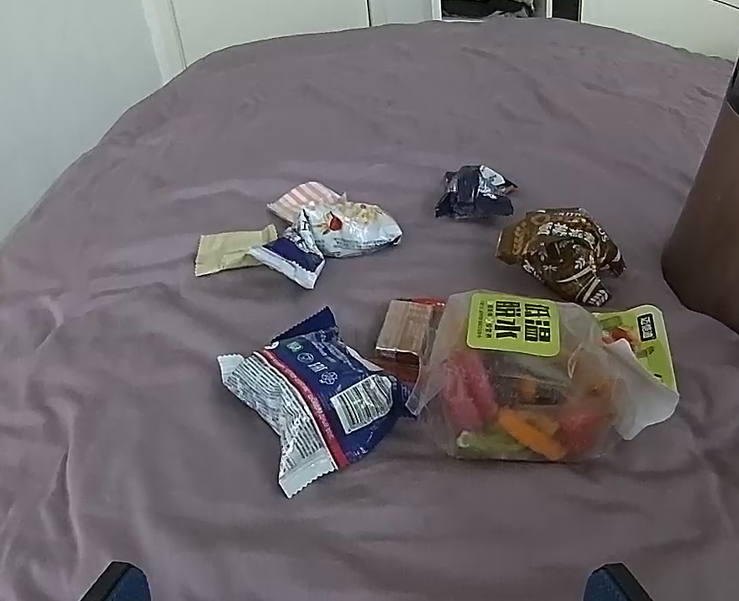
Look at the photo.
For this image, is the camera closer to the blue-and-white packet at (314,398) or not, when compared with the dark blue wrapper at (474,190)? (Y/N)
Y
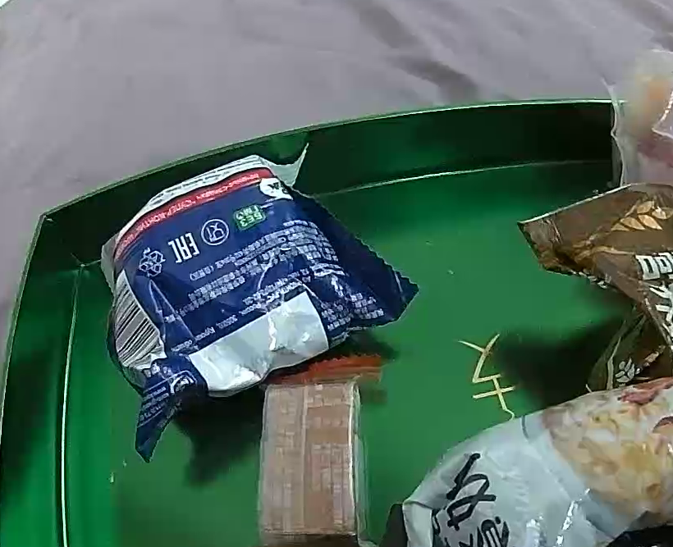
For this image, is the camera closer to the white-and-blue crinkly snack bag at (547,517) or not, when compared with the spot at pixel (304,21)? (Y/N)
Y
